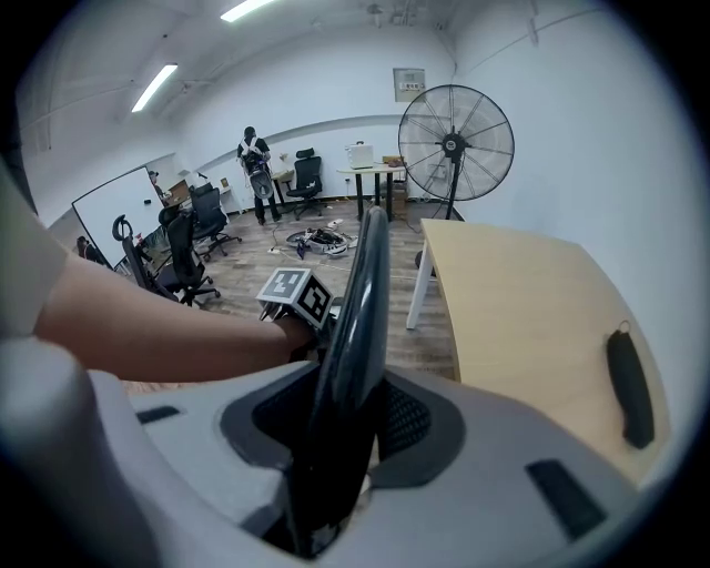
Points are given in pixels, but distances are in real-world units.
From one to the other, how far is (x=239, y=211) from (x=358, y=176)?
343.6 cm

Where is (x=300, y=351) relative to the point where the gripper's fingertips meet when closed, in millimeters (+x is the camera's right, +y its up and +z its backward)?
(-60, -48, -134)

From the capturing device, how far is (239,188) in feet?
10.87

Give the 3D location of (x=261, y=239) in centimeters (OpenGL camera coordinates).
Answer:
(-132.4, 72.9, -246.5)

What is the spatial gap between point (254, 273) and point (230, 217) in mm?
3129

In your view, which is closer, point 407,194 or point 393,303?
point 393,303

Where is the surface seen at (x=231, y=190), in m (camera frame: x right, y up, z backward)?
(-2.796, 2.344, -3.360)

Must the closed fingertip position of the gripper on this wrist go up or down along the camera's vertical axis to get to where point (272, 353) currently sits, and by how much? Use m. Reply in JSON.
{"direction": "down", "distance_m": 0.038}

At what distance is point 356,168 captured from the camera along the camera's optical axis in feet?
5.83

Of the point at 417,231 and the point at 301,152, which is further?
the point at 301,152

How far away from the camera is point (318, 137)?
243.9 centimetres

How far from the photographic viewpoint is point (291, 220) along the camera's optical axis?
282.9 centimetres

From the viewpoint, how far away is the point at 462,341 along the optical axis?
284 mm

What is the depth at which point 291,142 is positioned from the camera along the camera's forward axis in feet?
8.34

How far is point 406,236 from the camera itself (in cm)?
200.1

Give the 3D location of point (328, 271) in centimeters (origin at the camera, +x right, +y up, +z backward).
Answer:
(-15.8, 13.7, -169.8)

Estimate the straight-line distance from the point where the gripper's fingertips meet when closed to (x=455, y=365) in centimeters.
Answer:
29.4

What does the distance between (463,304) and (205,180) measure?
5296 millimetres

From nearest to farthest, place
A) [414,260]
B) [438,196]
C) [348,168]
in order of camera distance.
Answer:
[438,196] < [414,260] < [348,168]

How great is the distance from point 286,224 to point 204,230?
1.33m

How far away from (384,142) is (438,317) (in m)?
2.97

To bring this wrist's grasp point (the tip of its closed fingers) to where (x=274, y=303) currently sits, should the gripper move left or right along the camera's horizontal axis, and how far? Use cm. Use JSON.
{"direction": "left", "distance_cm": 9.0}

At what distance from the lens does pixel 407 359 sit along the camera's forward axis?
3.240ft

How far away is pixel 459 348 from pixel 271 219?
3.52m

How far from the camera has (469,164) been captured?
0.83 m

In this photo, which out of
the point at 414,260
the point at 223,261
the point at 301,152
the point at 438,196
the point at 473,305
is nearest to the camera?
the point at 473,305

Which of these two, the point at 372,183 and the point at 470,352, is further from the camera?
the point at 372,183
